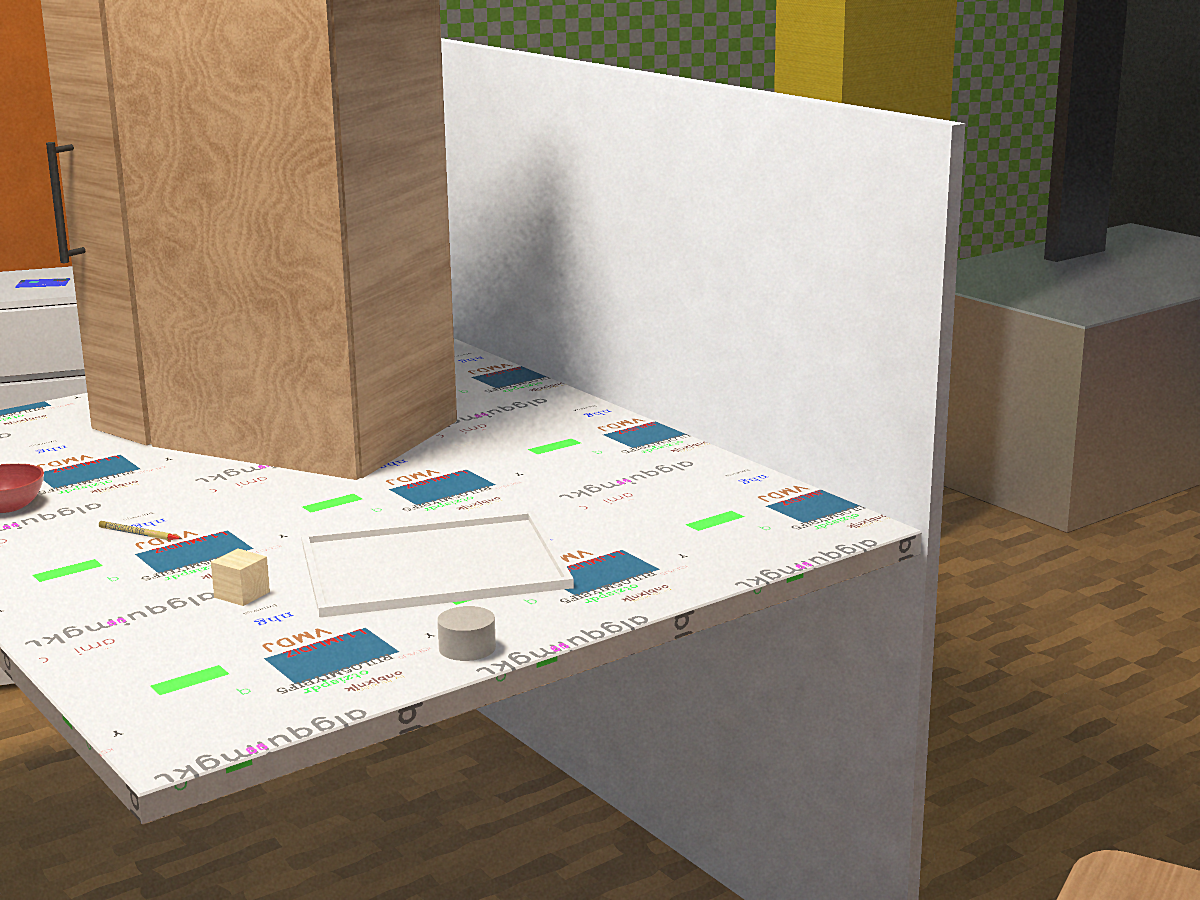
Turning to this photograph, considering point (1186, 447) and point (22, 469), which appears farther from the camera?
point (1186, 447)

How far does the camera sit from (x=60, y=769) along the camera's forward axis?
8.955 ft

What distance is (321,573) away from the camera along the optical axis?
183.9cm

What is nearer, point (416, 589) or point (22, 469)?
point (416, 589)

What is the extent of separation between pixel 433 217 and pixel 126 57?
16.40 inches

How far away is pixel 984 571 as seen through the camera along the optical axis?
11.194ft

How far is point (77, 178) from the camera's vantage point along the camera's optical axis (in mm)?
2165

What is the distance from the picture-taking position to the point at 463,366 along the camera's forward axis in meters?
2.555

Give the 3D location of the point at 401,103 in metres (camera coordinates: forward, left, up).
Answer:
(2.083, 0.241, 0.420)

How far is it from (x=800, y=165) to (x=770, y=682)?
0.676m

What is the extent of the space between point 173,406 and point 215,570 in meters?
0.482

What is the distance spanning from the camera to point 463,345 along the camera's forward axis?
104.69 inches

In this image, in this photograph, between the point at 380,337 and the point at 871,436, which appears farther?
the point at 380,337

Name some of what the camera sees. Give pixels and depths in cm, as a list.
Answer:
- cylinder (466, 633): 163.8 cm
- block (240, 577): 176.0 cm

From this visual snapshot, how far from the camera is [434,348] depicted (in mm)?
2236

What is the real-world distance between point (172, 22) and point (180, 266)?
0.970ft

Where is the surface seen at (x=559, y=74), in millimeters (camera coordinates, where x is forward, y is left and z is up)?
(2319, 55, 507)

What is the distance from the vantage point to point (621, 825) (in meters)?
2.557
